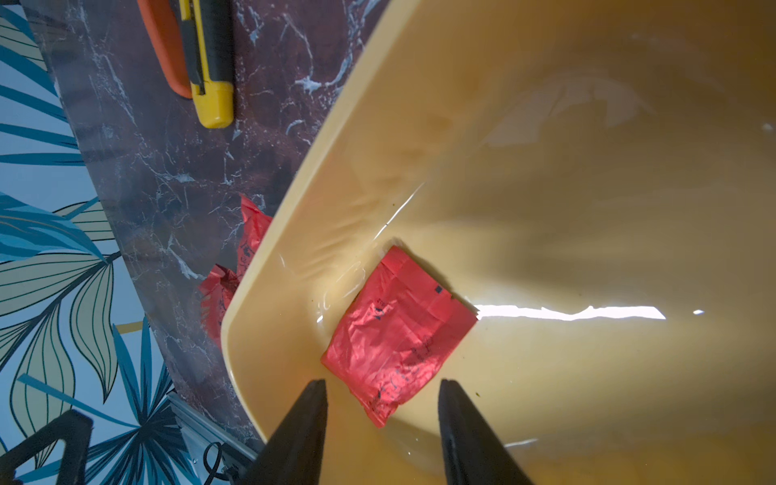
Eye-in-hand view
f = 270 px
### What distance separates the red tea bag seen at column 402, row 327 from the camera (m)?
0.140 m

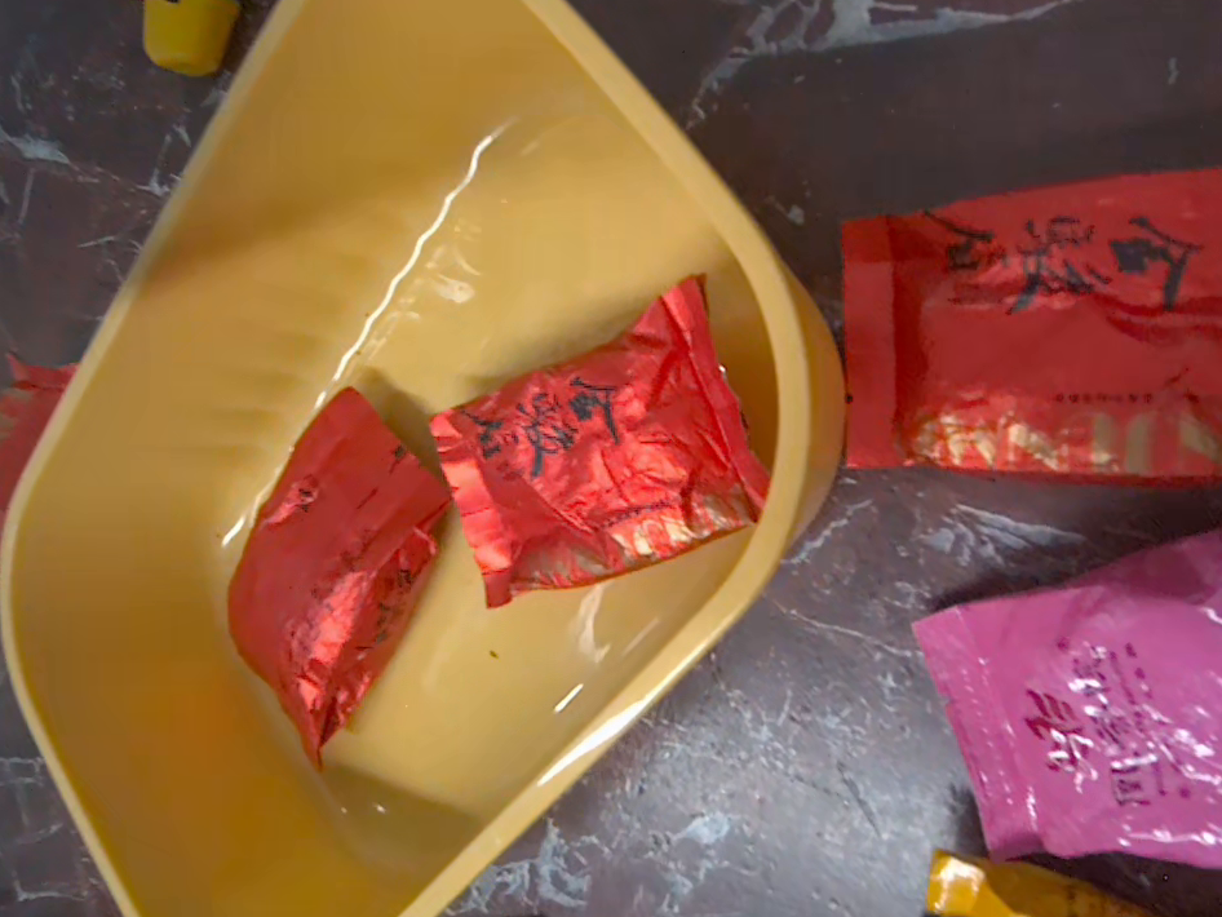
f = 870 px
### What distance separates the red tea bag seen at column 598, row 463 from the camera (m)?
0.207 m

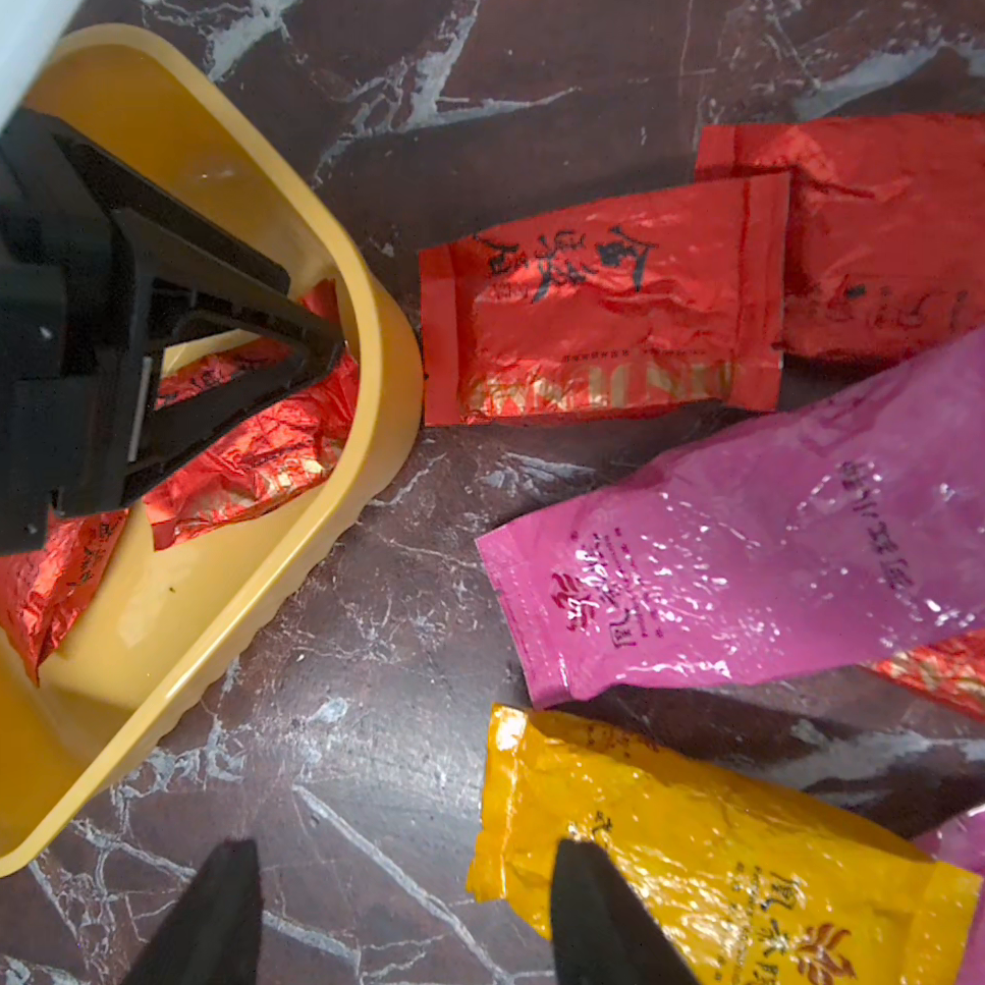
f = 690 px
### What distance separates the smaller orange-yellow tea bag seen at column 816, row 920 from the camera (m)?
0.162 m

